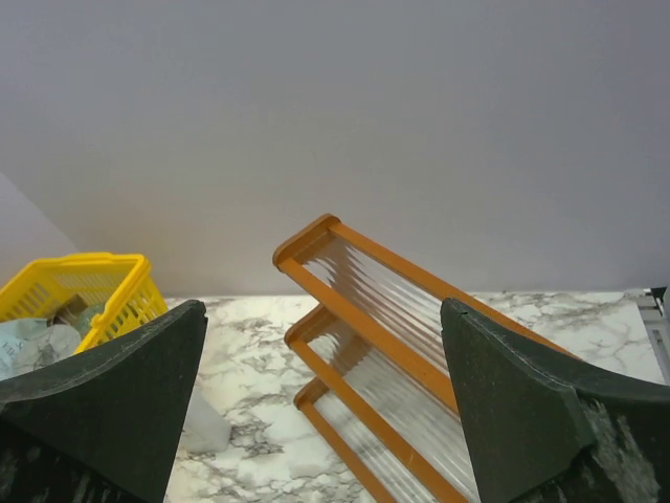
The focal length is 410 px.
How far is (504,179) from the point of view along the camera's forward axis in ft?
2.026

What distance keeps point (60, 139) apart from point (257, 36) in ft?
1.488

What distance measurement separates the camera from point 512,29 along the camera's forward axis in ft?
1.565

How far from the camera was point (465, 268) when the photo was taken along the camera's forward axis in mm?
760

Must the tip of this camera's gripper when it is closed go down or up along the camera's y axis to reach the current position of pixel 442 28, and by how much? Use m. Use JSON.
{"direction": "up", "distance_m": 0.291}

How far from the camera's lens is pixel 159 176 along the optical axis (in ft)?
2.480

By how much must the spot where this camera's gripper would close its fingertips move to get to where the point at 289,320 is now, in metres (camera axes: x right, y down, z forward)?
(-0.096, 0.120, 0.717)

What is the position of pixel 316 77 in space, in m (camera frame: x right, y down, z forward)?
(-0.029, -0.244, 0.567)

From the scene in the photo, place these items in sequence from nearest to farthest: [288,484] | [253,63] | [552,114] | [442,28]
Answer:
[442,28]
[552,114]
[253,63]
[288,484]

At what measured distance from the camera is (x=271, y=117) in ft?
2.051

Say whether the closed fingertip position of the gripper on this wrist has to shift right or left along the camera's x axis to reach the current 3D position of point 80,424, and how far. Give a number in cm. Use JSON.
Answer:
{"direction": "left", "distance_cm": 4.3}

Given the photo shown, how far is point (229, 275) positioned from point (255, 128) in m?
0.389

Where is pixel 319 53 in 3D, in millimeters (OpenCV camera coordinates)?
(-24, -265, 544)

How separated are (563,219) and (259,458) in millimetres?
619

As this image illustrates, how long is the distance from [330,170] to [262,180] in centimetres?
12.7

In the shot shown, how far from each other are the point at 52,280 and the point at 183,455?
1.559 ft

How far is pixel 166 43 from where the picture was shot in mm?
578

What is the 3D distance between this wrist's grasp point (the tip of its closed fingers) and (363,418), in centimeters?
39.2

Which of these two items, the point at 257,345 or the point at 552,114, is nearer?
the point at 552,114

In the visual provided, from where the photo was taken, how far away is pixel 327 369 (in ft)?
1.841

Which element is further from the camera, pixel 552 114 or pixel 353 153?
pixel 353 153

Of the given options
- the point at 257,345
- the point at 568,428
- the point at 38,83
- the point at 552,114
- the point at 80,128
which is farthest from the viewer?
the point at 257,345

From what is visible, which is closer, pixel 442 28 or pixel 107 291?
pixel 442 28

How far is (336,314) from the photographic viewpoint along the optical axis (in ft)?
1.477

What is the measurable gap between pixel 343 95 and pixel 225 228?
37.6cm

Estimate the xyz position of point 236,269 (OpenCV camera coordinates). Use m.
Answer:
(-0.224, 0.036, 0.907)

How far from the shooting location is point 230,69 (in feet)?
1.919
